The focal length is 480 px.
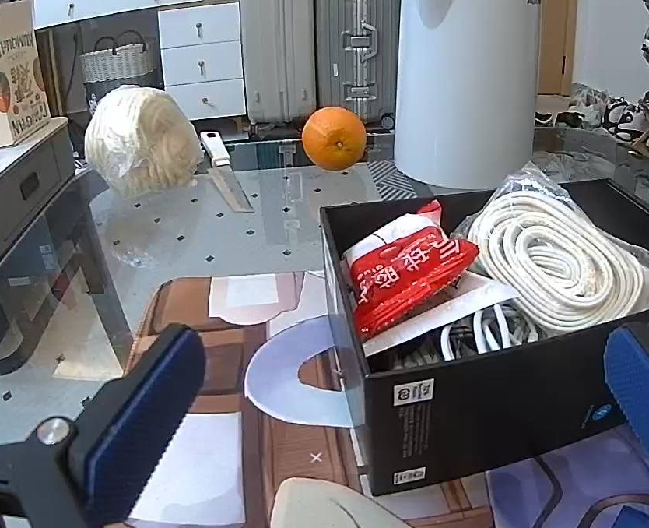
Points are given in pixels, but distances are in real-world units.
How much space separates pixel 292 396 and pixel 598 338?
0.143 meters

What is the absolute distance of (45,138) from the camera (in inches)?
38.56

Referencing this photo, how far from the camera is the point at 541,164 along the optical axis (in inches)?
18.45

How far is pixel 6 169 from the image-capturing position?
81.4 cm

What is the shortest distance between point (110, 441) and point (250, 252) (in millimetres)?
278

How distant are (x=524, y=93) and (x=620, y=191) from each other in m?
0.200

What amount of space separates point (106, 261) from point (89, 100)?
199.3 cm

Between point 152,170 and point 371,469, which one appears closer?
point 371,469

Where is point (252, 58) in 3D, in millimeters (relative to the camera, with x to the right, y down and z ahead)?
(-310, -804, 1774)

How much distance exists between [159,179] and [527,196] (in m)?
0.336

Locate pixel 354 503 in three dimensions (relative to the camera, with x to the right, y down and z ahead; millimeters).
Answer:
(8, 97, 177)

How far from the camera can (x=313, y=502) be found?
0.585ft

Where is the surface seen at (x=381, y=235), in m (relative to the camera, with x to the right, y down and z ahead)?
(0.027, -0.013, 0.222)

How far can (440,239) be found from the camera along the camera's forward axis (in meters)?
0.194

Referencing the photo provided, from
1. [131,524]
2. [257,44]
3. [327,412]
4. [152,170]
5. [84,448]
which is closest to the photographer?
[84,448]

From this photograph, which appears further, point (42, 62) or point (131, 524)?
point (42, 62)

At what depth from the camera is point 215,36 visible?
172.6cm

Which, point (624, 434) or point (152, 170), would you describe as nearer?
point (624, 434)

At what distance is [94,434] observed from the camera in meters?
0.074

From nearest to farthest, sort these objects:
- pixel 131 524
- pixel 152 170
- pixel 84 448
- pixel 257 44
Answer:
1. pixel 84 448
2. pixel 131 524
3. pixel 152 170
4. pixel 257 44

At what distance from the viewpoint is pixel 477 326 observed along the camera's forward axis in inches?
6.99

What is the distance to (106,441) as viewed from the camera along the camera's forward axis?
7.4 centimetres

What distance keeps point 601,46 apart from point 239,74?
6.005 ft
